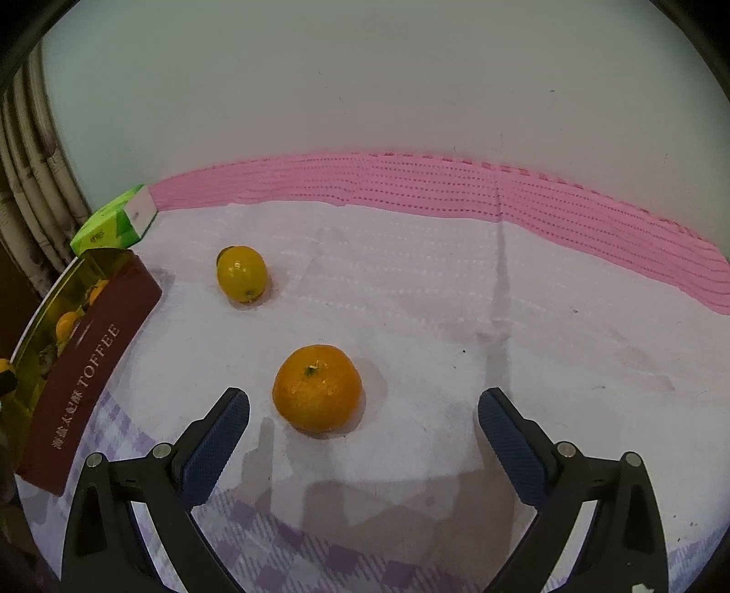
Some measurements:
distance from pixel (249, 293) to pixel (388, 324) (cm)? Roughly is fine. 9 cm
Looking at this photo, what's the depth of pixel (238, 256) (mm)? 170 mm
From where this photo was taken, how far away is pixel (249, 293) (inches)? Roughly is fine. 7 in
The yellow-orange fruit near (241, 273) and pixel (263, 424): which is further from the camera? The yellow-orange fruit near (241, 273)
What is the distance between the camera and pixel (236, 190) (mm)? 317 mm
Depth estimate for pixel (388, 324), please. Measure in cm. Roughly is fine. 16 cm
